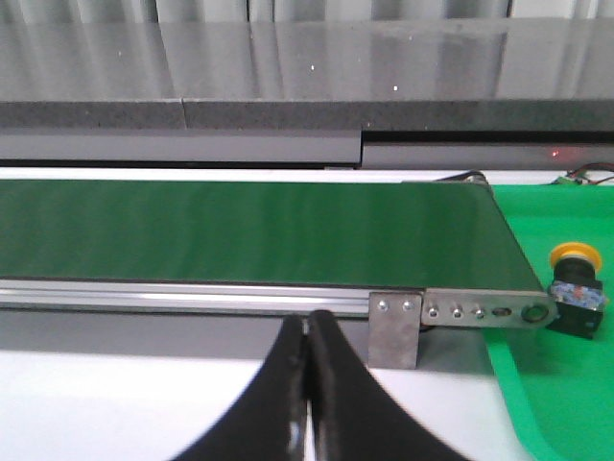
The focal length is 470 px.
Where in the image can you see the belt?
[249,230]

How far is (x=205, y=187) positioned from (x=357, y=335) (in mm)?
190

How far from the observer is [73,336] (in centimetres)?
37.4

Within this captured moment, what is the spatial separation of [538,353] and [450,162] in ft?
1.039

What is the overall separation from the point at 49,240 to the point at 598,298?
16.14 inches

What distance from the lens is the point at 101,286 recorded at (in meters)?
0.320

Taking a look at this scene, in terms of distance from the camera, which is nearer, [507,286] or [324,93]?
[507,286]

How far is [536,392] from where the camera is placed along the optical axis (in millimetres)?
312

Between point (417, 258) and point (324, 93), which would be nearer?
point (417, 258)

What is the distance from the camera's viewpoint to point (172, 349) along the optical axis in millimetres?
359

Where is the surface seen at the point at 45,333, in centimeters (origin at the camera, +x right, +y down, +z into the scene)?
(-20.4, 9.0, 37.6)

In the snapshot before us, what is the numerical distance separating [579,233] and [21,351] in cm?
50.4

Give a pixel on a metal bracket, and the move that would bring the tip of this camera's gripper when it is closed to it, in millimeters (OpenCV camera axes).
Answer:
(460,311), offset (95, 26, 181)

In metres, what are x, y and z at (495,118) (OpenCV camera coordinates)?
(0.223, -0.117, 0.553)

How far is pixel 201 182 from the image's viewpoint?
1.449 ft

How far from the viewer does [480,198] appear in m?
0.404

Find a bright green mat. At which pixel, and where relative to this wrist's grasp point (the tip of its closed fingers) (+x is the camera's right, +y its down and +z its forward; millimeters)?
(537,384), offset (153, 78, 201)

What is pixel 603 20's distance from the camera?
1009mm

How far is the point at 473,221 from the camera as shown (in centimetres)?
37.3

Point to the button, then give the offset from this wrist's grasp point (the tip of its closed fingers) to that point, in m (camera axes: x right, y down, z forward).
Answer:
[576,289], offset (0.199, 0.020, 0.238)

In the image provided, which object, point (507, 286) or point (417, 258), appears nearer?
point (507, 286)
